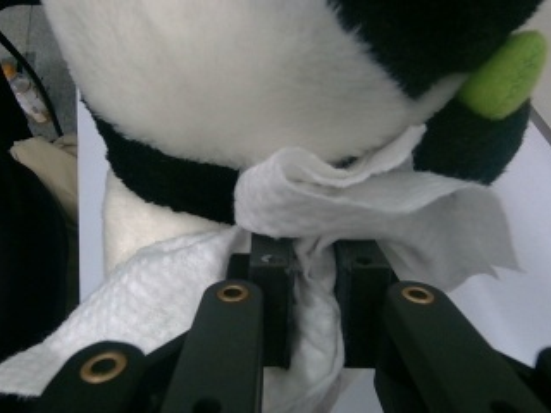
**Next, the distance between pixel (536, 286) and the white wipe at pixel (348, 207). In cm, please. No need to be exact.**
17

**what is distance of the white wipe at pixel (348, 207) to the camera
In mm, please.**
87

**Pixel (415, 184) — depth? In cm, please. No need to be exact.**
9

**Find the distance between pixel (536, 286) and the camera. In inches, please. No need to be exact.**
8

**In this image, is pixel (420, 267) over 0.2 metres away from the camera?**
no

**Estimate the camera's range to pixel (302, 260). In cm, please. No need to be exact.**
9

